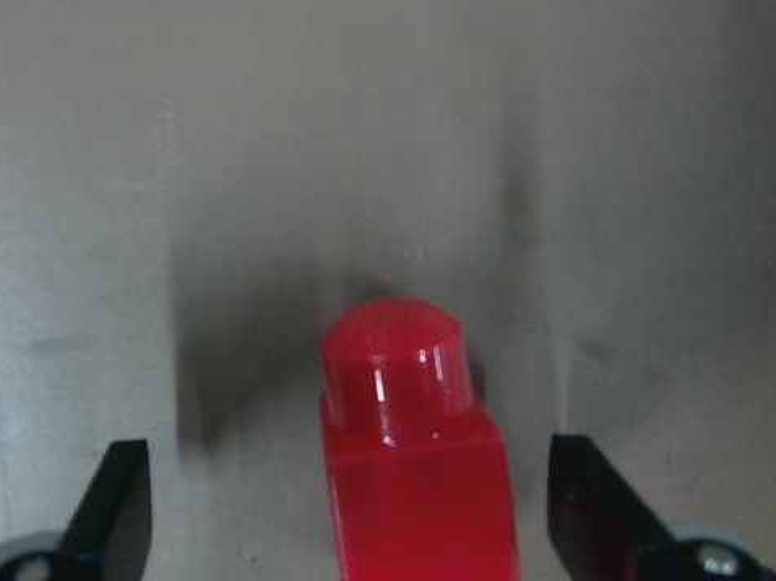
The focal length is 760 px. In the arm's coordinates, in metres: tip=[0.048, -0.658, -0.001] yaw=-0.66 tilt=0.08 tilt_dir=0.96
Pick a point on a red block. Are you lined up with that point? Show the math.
Red block: at (422, 508)
Going straight down, the gripper lands at: (346, 463)
Error right in the picture ≈ 0.011 m
Error up in the picture ≈ 0.004 m
Picture right, in the arm's axes = (cos(yaw), sin(yaw)) = (cos(-0.66), sin(-0.66)) = (0.790, -0.613)
Picture up, in the arm's axes = (-sin(yaw), cos(yaw)) = (0.613, 0.790)
Move = error right × picture right + error up × picture up = 0.011 × (0.790, -0.613) + 0.004 × (0.613, 0.790) = (0.011, -0.004) m
Target = tip + move = (0.048, -0.658) + (0.011, -0.004) = (0.059, -0.662) m
Distance to move = √(0.011² + (-0.004)²) = 0.012 m
Lined up (within 0.02 m)? 0.012 < 0.02, so yes
